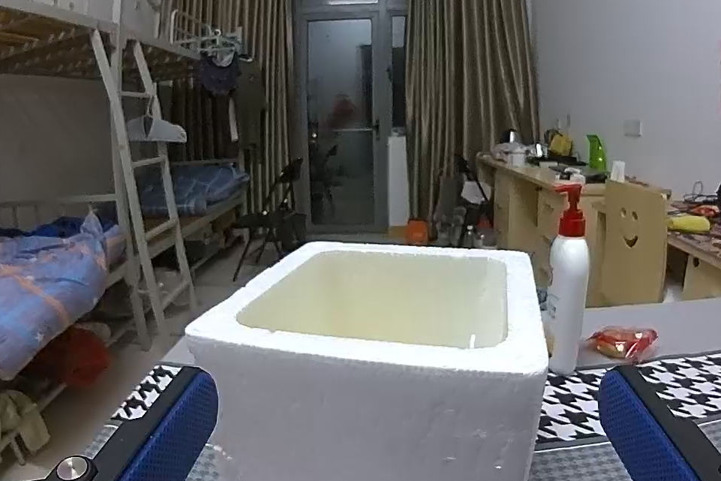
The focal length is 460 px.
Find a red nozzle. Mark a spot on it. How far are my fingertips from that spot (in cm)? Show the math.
Where the fingertips would meet: at (406, 355), depth ≈ 13.1 cm
Red nozzle: at (572, 224), depth ≈ 42.9 cm
Ahead = object depth - fingertip depth = 42.9 - 13.1 = 29.8 cm
Right of the fingertips ≈ 16.0 cm
Down from the fingertips ≈ -4.5 cm
Straight-line distance = √(ahead² + right² + down²) = √(29.8² + 16.0² + (-4.5)²) = 34.1 cm
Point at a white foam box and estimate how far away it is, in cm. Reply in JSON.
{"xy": [380, 377], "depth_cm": 18.1}
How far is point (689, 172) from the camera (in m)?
1.70
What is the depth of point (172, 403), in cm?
8.7
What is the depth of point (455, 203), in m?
3.43
